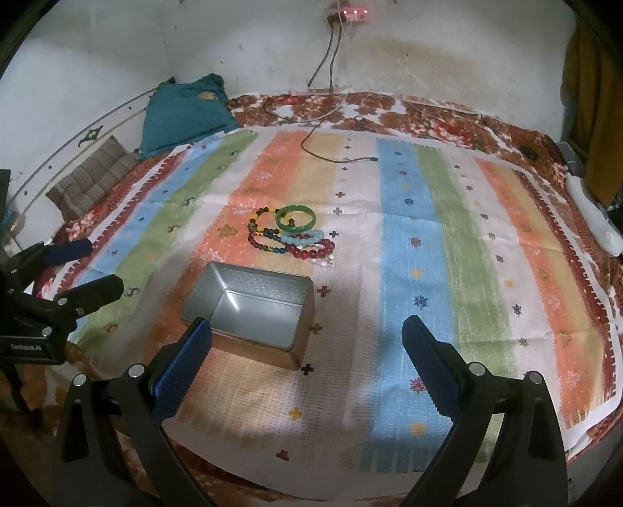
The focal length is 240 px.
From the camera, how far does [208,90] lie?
885 mm

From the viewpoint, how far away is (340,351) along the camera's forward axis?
0.272m

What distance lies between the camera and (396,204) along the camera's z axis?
17.64 inches

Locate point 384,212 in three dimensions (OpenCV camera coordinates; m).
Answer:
(0.140, -0.081, 0.433)

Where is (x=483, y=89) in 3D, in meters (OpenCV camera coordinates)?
(0.763, -0.732, 0.650)

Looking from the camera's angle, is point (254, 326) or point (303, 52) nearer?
point (254, 326)

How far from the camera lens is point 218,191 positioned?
50.5 cm

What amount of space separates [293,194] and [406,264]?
26.9 cm

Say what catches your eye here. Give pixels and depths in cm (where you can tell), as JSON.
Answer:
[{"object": "light blue bead bracelet", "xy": [302, 238]}, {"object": "green bangle", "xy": [294, 217]}, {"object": "empty metal tin", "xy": [252, 312], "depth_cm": 31.1}, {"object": "multicoloured bead strand", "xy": [258, 238]}]

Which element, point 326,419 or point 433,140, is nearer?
point 326,419

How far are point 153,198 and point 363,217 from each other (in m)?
0.527

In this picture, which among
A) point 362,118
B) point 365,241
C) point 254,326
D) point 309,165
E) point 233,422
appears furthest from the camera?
point 362,118

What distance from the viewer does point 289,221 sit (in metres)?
0.433

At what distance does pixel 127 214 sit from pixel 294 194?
454 millimetres

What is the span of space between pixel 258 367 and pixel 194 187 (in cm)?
46.7

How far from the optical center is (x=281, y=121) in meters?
0.788

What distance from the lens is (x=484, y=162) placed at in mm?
593

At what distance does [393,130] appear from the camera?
2.333 ft
